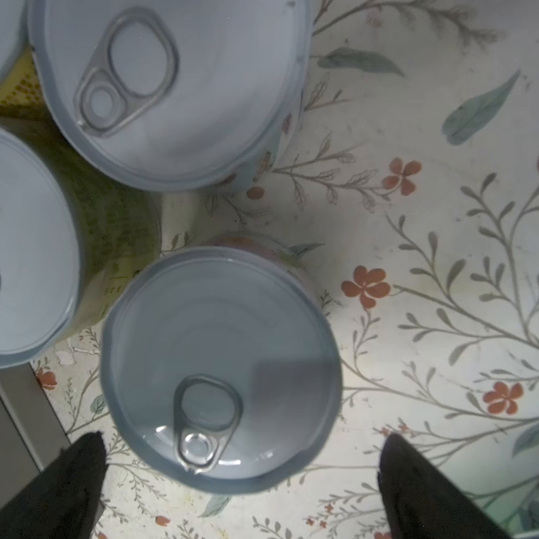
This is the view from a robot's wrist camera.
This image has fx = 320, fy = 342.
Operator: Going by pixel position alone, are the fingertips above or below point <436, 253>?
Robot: below
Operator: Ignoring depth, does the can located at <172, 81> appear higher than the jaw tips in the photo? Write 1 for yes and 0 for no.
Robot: 1
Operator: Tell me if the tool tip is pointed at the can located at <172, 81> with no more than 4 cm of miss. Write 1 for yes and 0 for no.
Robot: 0
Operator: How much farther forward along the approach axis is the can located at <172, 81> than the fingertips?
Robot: 3.5 cm
